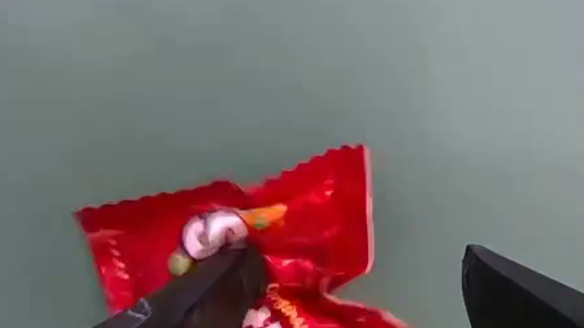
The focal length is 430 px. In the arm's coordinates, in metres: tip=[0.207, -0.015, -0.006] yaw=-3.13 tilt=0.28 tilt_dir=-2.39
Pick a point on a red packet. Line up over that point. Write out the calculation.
Red packet: at (286, 291)
Going straight down, the gripper lands at: (362, 270)
Offset right in the image ≈ -0.020 m
Offset up in the image ≈ -0.004 m
Image right, in the arm's axes = (cos(yaw), sin(yaw)) = (cos(-3.13), sin(-3.13)) = (-1.000, -0.012)
Image up, in the arm's axes = (-sin(yaw), cos(yaw)) = (0.012, -1.000)
Move = offset right × image right + offset up × image up = -0.020 × (-1.000, -0.012) + (-0.004) × (0.012, -1.000) = (0.020, 0.004) m
New position = tip + move = (0.207, -0.015) + (0.020, 0.004) = (0.227, -0.011) m
Distance to move = √(0.020² + 0.004²) = 0.02040 m
Lined up before moving (within 0.02 m)? 0.02040 ≥ 0.02, so no
